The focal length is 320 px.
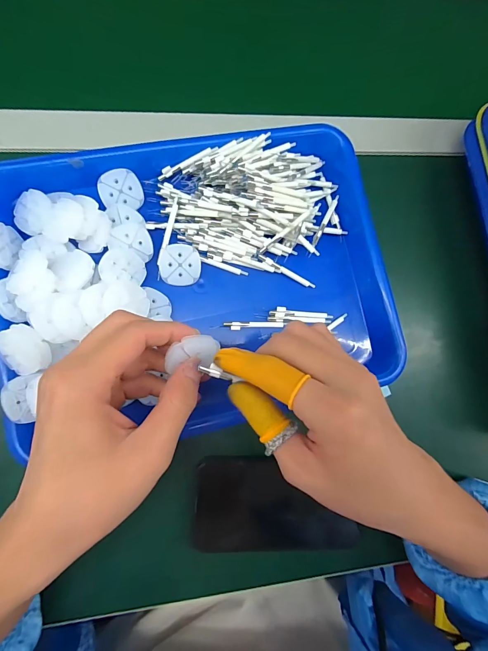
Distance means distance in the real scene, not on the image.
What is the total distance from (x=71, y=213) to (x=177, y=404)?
0.18 m

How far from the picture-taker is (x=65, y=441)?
0.16 metres

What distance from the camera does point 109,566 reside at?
10.61 inches

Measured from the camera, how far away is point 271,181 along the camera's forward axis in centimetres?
28.4

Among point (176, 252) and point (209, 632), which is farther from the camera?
point (209, 632)

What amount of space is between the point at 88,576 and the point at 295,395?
24.1 cm

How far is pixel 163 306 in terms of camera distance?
0.906 ft

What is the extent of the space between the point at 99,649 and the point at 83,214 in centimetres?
41.7

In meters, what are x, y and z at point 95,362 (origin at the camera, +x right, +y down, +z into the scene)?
(-0.077, 0.019, 0.168)

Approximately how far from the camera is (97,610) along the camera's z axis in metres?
0.25

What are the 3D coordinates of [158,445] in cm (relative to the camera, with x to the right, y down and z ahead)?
(-4.7, 6.6, 17.8)

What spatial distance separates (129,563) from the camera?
274mm

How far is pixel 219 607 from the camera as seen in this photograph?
327mm

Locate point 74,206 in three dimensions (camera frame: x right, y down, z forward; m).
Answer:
(-0.132, -0.093, 0.253)

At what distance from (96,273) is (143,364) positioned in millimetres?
88

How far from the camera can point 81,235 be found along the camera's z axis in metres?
0.26

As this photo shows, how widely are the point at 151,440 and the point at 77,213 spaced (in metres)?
0.18

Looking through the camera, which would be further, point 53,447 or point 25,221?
point 25,221

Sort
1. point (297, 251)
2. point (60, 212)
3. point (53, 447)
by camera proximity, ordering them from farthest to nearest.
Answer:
1. point (297, 251)
2. point (60, 212)
3. point (53, 447)

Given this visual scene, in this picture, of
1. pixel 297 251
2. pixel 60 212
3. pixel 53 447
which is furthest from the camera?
pixel 297 251

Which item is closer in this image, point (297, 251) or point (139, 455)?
point (139, 455)

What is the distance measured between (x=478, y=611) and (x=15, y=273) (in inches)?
15.69

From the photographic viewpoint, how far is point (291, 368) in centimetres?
17.4
